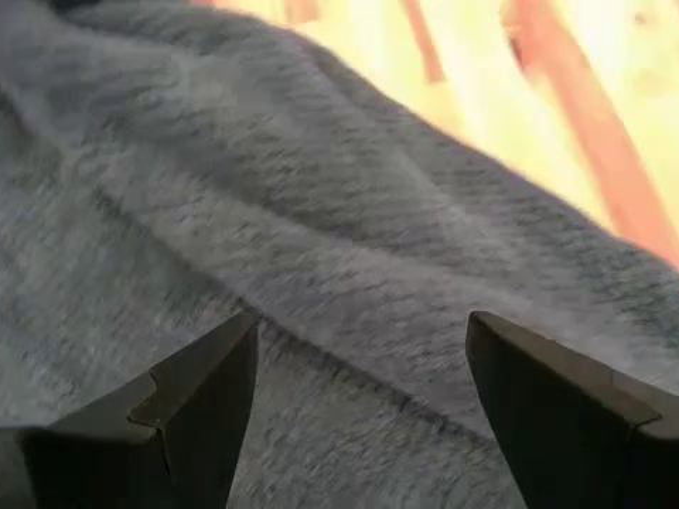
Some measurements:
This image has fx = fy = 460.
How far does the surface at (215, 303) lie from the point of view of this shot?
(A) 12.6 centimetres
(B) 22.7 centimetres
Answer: (B)
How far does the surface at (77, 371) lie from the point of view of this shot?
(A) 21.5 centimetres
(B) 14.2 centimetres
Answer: (A)
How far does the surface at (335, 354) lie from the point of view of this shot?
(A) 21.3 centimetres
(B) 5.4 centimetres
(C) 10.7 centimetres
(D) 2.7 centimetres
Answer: (A)
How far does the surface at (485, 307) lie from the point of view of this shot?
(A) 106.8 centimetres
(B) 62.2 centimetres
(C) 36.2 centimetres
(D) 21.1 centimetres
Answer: (D)
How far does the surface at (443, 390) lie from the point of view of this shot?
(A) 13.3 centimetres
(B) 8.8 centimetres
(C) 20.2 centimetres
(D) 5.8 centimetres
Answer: (C)
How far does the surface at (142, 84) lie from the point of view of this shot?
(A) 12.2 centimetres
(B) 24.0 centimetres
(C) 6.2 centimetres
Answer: (B)
